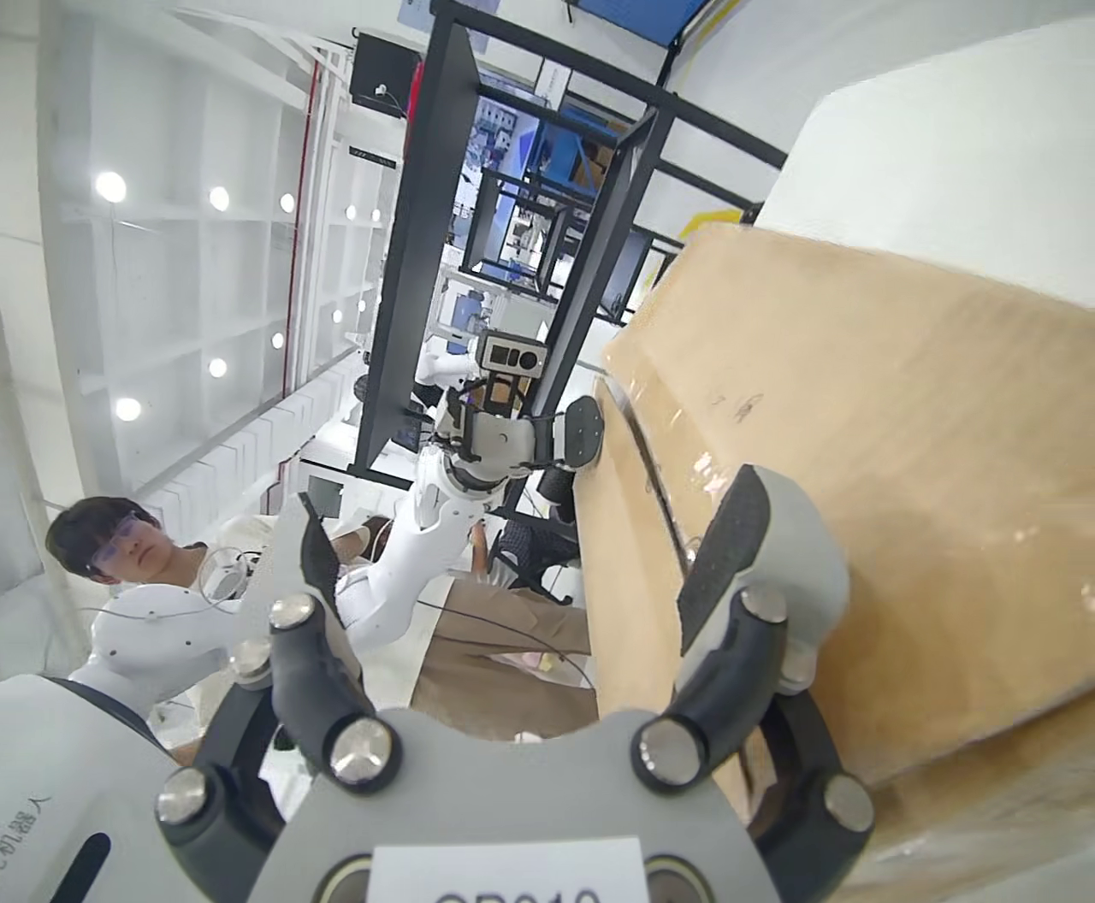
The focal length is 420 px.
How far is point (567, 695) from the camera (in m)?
0.948
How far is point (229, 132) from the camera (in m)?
3.378
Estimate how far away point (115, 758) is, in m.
0.328
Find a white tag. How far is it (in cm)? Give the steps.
Location: (513, 873)
Opposite edges: (371, 869), (644, 869)
Size in the image = 644 - 371 = 273 px
Real size ≈ 3.2 cm
Depth = focal length · real size / size in the image = 420 · 3.2 / 273 = 4.9 cm
